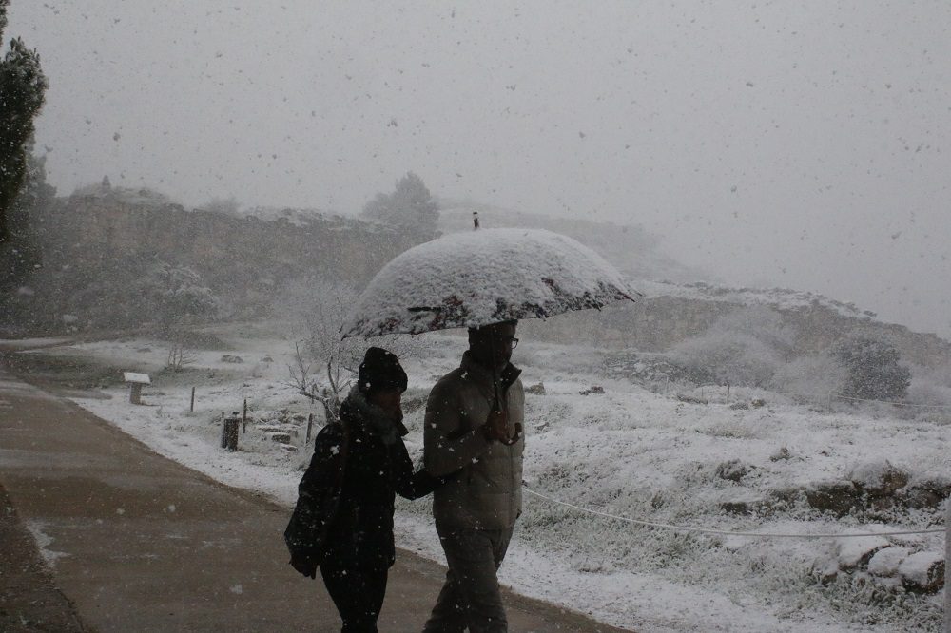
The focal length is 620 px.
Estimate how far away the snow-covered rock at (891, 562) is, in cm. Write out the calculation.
Opposite edges: (868, 572), (910, 549)
Real span ≈ 38.5 cm
Span in pixels = √((910 - 868)² + (572 - 549)²) = 48 px
Distance from the camera = focal length · real span / span in pixels = 620 · 38.5 / 48 = 497.3 cm
